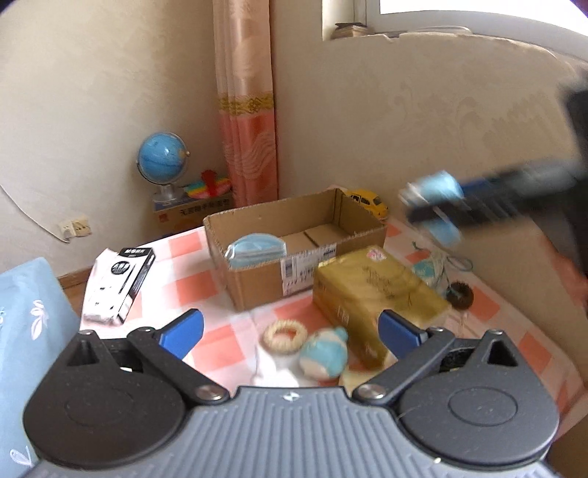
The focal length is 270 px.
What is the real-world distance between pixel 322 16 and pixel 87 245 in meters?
1.36

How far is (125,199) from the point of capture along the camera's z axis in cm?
109.2

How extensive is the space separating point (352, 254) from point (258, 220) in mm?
169

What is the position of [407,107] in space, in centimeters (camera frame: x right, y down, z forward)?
(20.5, -24.5, 40.5)

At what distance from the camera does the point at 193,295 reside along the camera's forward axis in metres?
0.36

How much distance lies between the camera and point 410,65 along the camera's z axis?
14.13 inches

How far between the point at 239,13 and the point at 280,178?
608 mm

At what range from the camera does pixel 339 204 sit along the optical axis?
45.8cm

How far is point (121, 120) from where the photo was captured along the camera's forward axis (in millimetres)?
917

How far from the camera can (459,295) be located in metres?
0.31

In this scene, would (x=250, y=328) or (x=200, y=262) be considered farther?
(x=200, y=262)

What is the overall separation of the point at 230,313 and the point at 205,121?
1064 mm

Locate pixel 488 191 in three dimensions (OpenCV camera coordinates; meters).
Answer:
(0.118, -0.033, 0.131)

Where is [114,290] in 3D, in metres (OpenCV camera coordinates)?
(-0.253, 0.062, 0.331)

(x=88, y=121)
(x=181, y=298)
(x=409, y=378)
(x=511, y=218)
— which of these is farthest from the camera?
(x=88, y=121)

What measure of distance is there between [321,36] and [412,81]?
0.996 feet

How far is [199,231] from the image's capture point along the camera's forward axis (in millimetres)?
481

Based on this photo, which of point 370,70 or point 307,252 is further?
point 370,70

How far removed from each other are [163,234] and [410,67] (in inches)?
40.16

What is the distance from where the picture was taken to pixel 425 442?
0.131 ft

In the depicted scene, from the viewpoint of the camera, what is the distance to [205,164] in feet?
3.97

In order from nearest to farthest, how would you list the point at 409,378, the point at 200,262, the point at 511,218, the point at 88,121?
the point at 409,378 → the point at 511,218 → the point at 200,262 → the point at 88,121

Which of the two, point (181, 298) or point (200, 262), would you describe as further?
point (200, 262)
